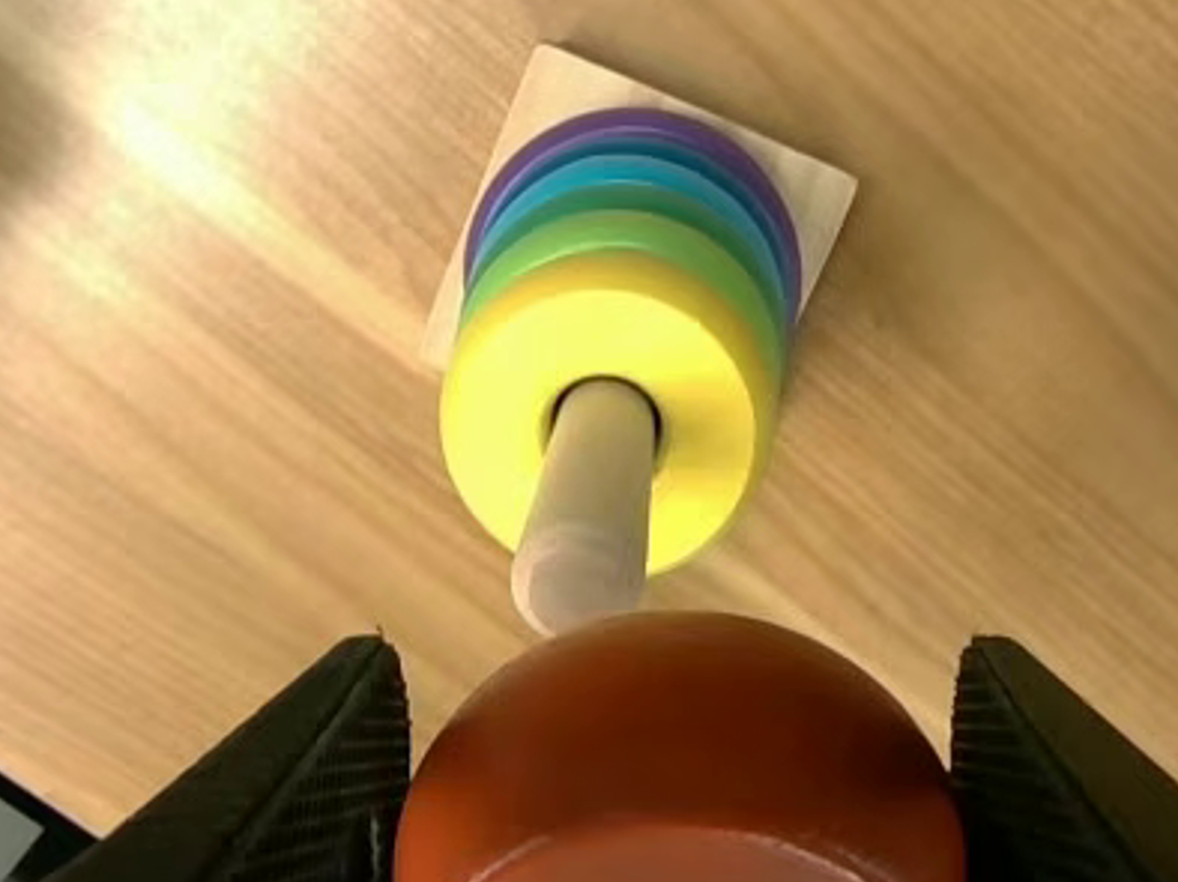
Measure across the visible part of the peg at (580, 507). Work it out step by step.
True size: about 1.3 cm
Edges: (532, 504), (645, 513)
Size in the image = sqrt((645 - 532)^2 + (513 - 504)^2) = 113 px
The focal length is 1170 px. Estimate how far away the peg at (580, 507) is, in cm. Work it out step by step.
Depth = focal length * true size / size in the image = 1170 * 1.3 / 113 = 13.5 cm
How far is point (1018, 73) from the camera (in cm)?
29.2
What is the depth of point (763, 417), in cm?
17.5
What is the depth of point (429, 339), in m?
0.289
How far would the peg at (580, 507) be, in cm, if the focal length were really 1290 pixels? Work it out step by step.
Depth = focal length * true size / size in the image = 1290 * 1.3 / 113 = 14.8 cm
